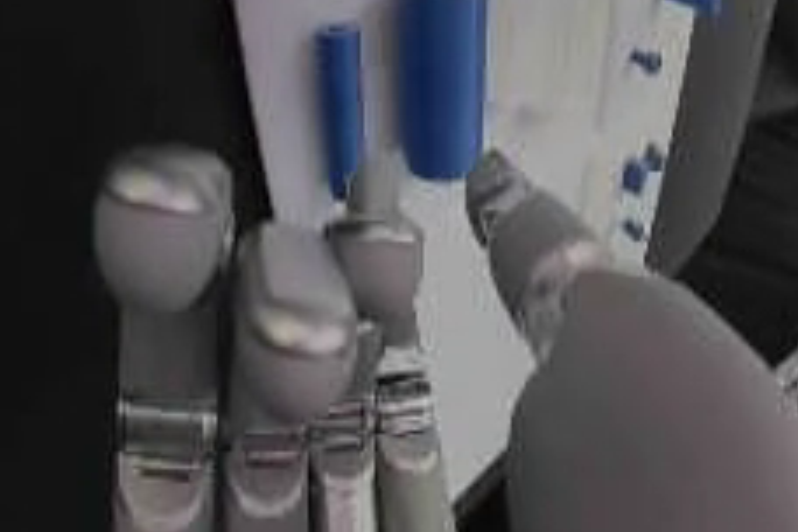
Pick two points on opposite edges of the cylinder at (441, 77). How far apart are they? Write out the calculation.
Actual size ≈ 3.0 cm
Edges: (397, 77), (484, 77)
Size in the image = 484 - 397 = 87 px
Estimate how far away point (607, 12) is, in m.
0.248
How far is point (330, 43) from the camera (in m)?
0.135
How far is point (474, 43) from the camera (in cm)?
15.0
